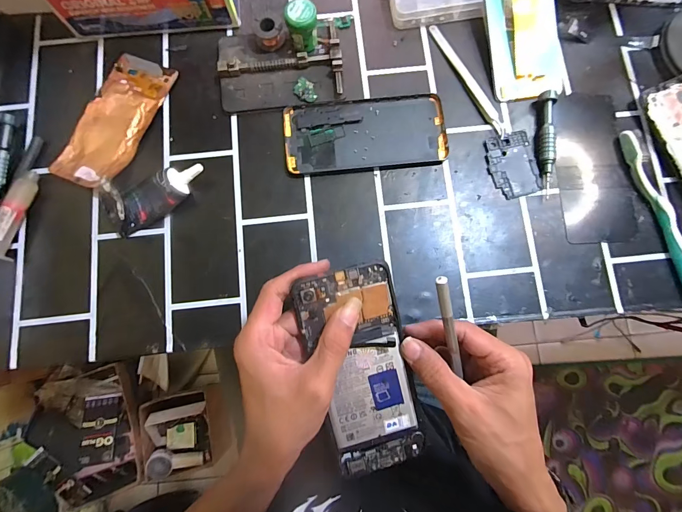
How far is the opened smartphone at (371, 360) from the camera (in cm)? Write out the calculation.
Edges: (334, 271), (388, 467)
Physical span across the line of sight ≈ 15.1 cm
Span in the image = √((388 − 334)² + (467 − 271)²) = 203 px
Focal length ≈ 340 px
Distance = focal length × physical span / span in the image = 340 × 15.1 / 203 = 25.3 cm
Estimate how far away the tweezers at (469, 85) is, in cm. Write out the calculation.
Edges: (428, 29), (512, 131)
Physical span across the line of sight ≈ 13.7 cm
Span in the image = √((512 − 428)² + (131 − 29)²) = 132 px
Distance = focal length × physical span / span in the image = 340 × 13.7 / 132 = 35.3 cm
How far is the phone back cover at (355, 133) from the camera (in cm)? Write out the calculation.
Edges: (284, 143), (446, 128)
Physical span across the line of sight ≈ 16.6 cm
Span in the image = √((446 − 284)² + (143 − 128)²) = 163 px
Distance = focal length × physical span / span in the image = 340 × 16.6 / 163 = 34.6 cm
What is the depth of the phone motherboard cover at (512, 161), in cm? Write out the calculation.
Edges: (498, 136), (515, 198)
Physical span across the line of sight ≈ 6.5 cm
Span in the image = √((515 − 498)² + (198 − 136)²) = 64 px
Distance = focal length × physical span / span in the image = 340 × 6.5 / 64 = 34.5 cm
